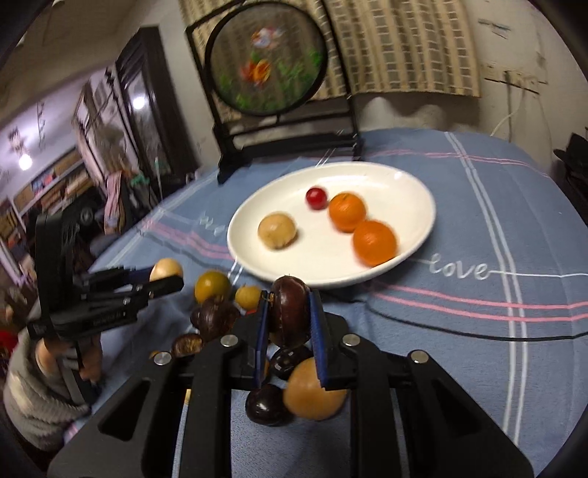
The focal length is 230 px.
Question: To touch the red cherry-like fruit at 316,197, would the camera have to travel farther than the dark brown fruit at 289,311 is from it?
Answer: yes

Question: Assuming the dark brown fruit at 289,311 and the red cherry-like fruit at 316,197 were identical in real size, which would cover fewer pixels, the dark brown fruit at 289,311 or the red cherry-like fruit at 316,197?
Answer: the red cherry-like fruit

